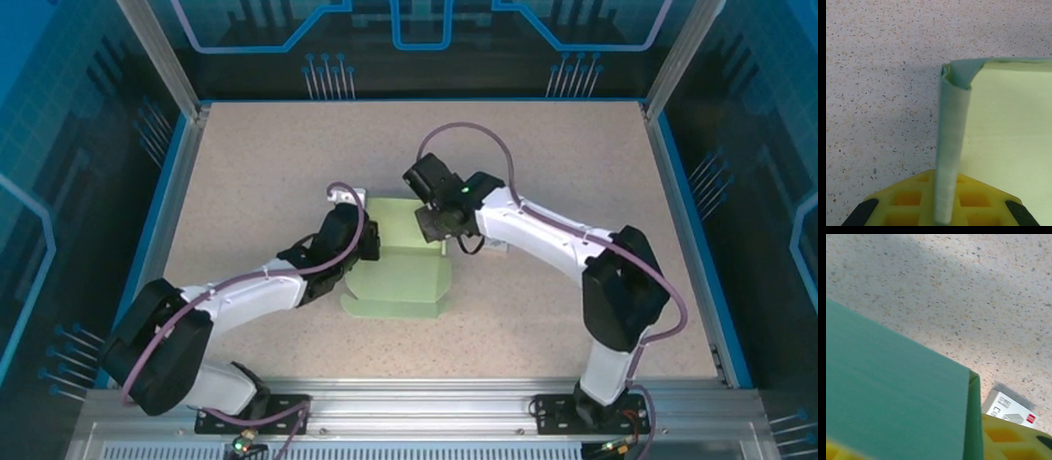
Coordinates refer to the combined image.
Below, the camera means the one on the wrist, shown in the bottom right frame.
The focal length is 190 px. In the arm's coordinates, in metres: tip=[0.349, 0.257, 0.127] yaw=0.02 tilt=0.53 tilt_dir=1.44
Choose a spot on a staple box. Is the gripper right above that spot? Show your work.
Staple box: at (1010, 408)
Going straight down, the gripper lands at: (917, 417)
Offset right in the image ≈ 0.111 m
Offset up in the image ≈ -0.024 m (measured in the arm's xy plane; from this camera angle, the point appears above the landing spot)
Image right, in the arm's axes = (cos(yaw), sin(yaw)) = (cos(0.02), sin(0.02)) = (1.000, 0.020)
Image up, in the arm's axes = (-sin(yaw), cos(yaw)) = (-0.020, 1.000)
Move = offset right × image right + offset up × image up = 0.111 × (1.000, 0.020) + (-0.024) × (-0.020, 1.000) = (0.111, -0.022) m
Target = tip + move = (0.349, 0.257) + (0.111, -0.022) = (0.460, 0.235) m
Distance to move = √(0.111² + (-0.022)²) = 0.113 m
Lined up (within 0.02 m)? 0.113 ≥ 0.02, so no
